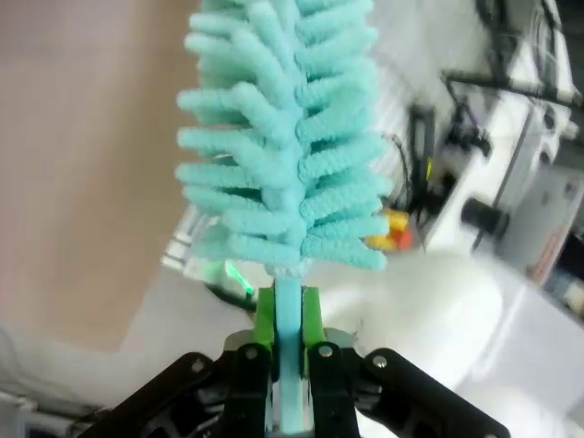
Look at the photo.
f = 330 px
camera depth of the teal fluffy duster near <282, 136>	10.1 centimetres
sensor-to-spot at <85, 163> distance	29.7 centimetres
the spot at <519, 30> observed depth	69.0 centimetres
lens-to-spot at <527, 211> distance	81.4 centimetres
